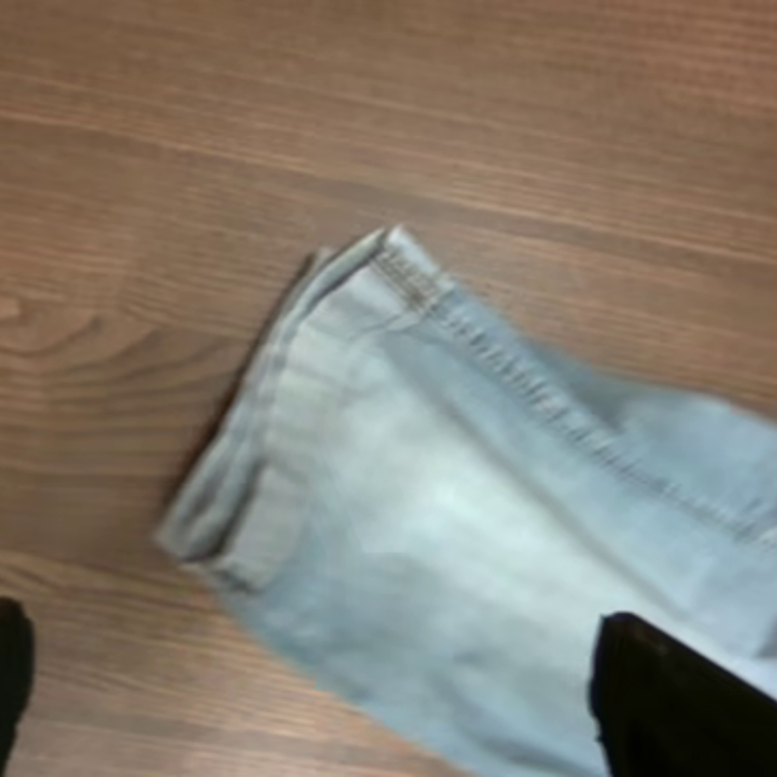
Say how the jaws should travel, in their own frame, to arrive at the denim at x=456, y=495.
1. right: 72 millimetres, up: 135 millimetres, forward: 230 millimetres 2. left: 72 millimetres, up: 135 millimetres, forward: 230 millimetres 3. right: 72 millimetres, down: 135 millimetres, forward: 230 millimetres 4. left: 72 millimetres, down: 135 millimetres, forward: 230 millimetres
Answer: 3
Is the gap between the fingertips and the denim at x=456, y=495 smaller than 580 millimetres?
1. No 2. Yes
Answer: 2
